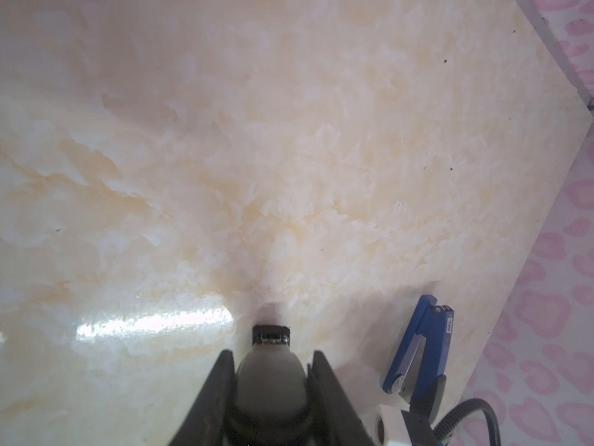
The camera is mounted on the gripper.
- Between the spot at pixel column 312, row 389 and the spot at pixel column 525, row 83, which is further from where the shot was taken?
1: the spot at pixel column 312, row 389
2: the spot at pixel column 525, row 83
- 2
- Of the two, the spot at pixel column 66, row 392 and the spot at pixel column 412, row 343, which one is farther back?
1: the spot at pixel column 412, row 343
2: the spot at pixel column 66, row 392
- 1
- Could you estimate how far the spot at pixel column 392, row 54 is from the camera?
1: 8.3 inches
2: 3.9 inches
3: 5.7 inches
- 1
